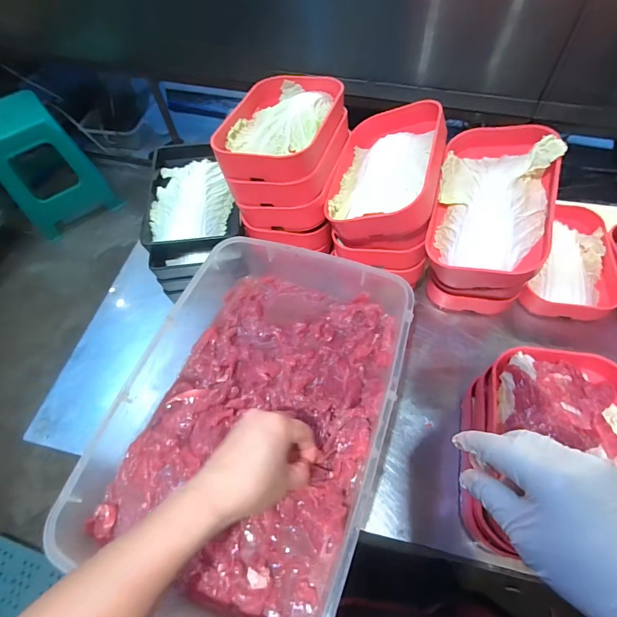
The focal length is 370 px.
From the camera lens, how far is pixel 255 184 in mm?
434

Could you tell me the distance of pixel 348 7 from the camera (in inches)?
71.55

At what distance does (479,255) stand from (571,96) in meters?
0.943

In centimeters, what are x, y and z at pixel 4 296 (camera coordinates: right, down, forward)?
(-123.0, -5.0, 151.6)

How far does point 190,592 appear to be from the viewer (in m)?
0.324

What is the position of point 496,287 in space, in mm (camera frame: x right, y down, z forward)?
(239, -27, 476)

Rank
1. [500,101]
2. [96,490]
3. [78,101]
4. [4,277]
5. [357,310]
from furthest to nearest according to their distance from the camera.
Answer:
[78,101]
[4,277]
[500,101]
[357,310]
[96,490]

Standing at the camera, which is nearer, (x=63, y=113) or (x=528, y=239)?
(x=528, y=239)

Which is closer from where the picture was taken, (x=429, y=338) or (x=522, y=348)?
(x=522, y=348)

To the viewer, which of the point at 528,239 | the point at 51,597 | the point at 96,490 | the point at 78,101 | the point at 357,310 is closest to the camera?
the point at 51,597

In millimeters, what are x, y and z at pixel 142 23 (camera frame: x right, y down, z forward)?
(-747, -1279, 1680)

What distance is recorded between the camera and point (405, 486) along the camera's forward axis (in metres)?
0.426

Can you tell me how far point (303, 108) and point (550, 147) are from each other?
0.925 feet

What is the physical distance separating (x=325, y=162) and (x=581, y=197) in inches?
51.54

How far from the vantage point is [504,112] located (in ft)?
3.499

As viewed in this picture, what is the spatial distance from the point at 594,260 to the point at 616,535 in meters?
0.457

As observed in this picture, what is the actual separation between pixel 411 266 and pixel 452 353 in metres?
0.134

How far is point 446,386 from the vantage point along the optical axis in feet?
1.600

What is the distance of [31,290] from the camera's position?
5.069 ft

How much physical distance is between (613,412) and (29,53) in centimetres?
228.4

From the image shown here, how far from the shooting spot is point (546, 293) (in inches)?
19.96

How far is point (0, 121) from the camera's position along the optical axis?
1414 mm

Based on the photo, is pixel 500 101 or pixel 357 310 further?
pixel 500 101
